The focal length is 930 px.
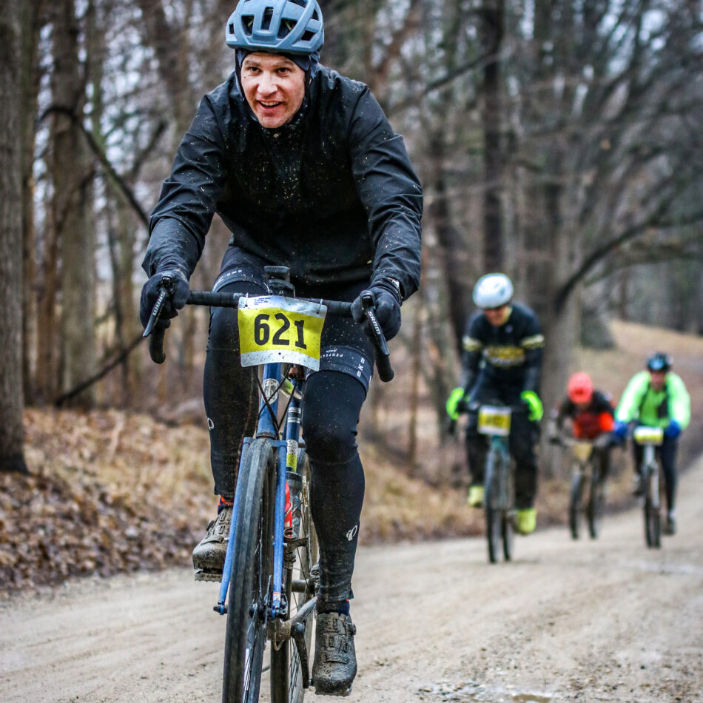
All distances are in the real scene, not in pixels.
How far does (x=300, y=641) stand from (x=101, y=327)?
54.3 ft

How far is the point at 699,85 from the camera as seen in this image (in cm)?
2134

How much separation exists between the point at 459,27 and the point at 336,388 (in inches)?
633

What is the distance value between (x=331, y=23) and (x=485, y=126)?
194 inches

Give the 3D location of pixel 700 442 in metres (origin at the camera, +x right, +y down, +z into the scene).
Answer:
(12.42, 3.23, 33.12)

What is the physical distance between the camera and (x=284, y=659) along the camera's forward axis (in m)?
3.46

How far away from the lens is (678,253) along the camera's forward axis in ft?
70.9

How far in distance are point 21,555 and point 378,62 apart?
10823 millimetres

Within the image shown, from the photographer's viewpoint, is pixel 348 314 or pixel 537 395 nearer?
pixel 348 314

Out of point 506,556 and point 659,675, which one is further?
point 506,556

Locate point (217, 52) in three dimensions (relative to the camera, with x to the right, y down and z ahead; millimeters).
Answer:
(-1833, -4074, 12695)

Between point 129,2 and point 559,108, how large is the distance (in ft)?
35.5

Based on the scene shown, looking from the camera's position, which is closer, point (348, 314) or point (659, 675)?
point (348, 314)

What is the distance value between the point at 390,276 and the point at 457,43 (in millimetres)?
16257

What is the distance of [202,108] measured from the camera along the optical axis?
3.75 meters

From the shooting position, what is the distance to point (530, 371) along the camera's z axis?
9719 millimetres

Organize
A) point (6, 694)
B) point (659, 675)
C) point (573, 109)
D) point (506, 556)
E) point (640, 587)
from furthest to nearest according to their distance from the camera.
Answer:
1. point (573, 109)
2. point (506, 556)
3. point (640, 587)
4. point (659, 675)
5. point (6, 694)

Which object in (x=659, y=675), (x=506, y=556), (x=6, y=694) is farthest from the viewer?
(x=506, y=556)

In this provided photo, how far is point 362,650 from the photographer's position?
5.15m

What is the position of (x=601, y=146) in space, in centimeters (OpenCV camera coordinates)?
(564, -461, 2097)

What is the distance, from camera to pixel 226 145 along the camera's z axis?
3719mm

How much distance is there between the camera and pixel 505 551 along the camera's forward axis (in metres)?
9.66

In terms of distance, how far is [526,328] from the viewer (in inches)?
386
